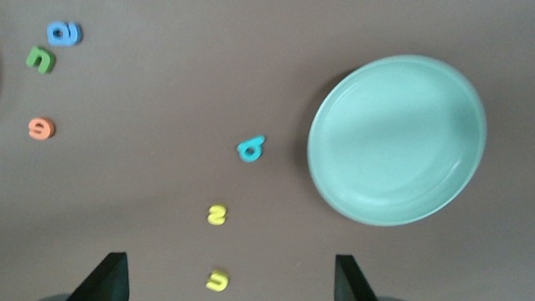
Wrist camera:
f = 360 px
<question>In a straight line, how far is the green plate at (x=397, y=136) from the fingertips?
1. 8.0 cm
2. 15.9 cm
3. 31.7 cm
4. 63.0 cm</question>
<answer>3</answer>
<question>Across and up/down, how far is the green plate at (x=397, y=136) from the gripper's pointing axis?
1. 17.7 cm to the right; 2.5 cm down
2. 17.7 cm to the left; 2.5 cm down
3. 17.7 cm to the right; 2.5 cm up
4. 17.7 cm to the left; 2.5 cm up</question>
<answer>3</answer>
